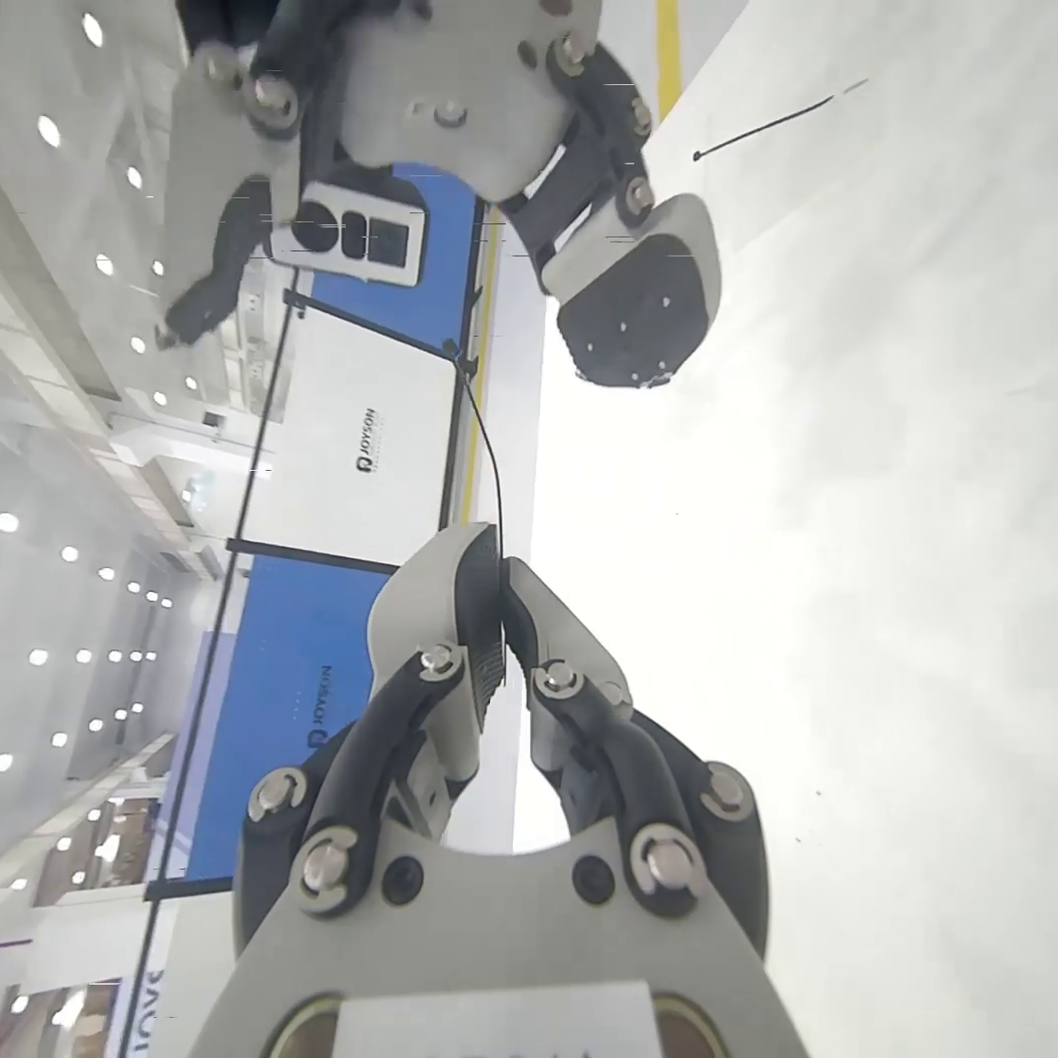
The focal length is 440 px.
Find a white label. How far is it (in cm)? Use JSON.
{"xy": [592, 1019], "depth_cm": 4.5}
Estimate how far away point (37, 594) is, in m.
4.124
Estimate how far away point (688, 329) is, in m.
0.123
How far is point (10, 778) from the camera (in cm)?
398.5
